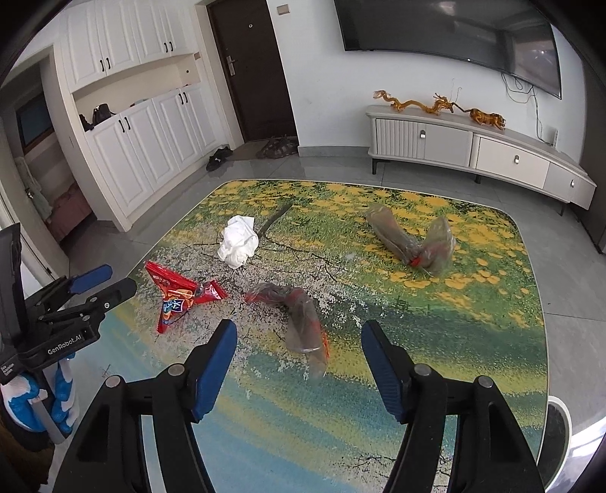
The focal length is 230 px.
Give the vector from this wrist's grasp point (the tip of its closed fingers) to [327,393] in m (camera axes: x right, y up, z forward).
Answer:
(0.022, -0.067, 0.037)

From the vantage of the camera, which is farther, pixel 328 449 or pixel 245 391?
pixel 245 391

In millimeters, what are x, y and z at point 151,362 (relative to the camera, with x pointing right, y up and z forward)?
(-168, -111, 208)

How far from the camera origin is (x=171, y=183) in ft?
6.156

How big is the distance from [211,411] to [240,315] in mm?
106

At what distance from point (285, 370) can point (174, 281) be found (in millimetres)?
143

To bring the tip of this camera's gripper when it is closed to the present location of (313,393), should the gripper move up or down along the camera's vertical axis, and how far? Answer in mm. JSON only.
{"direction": "down", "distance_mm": 68}

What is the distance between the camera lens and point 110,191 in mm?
1323

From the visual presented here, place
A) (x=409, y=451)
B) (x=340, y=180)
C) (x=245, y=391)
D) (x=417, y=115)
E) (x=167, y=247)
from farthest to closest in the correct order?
(x=340, y=180) > (x=417, y=115) > (x=167, y=247) > (x=245, y=391) > (x=409, y=451)

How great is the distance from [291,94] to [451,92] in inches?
44.17

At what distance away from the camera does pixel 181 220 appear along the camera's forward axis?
0.418m

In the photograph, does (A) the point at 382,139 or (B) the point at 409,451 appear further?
(A) the point at 382,139

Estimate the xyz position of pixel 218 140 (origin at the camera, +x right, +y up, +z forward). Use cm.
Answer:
(-91.7, 140.3, 227.0)

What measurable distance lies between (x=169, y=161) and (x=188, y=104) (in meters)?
0.657

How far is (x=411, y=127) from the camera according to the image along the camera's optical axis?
1016 mm

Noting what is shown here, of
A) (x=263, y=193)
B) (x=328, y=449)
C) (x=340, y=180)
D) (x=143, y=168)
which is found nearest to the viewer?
(x=328, y=449)

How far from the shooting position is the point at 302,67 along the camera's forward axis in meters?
1.192

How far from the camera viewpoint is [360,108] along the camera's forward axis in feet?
4.209

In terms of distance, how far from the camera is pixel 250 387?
0.181 metres

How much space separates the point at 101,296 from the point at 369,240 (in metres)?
0.295

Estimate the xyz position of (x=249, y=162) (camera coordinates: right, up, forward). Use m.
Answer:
(-0.442, 0.905, 1.902)

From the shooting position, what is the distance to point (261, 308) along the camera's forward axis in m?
0.239

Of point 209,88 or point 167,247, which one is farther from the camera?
point 209,88

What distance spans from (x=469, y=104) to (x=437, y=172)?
55.2cm

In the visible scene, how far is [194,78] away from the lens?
1.727m

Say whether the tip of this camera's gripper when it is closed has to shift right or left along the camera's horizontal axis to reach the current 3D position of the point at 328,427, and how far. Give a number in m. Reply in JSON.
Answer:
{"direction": "right", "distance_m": 0.021}

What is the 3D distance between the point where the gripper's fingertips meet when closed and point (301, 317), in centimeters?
6.4
